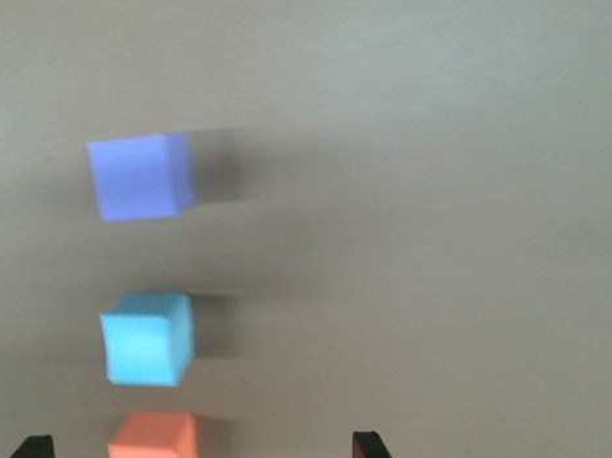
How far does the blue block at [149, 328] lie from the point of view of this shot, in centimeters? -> approximately 41.3 cm
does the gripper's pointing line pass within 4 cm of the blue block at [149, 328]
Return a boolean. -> false
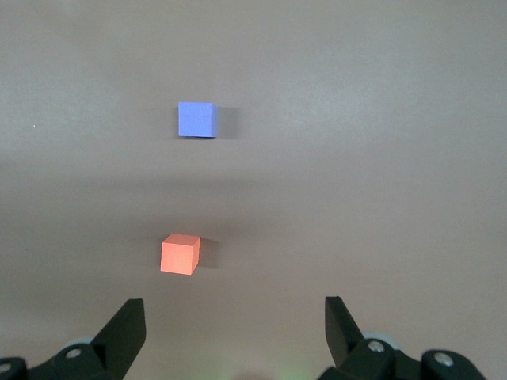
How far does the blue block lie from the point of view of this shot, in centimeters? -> approximately 54.5 cm
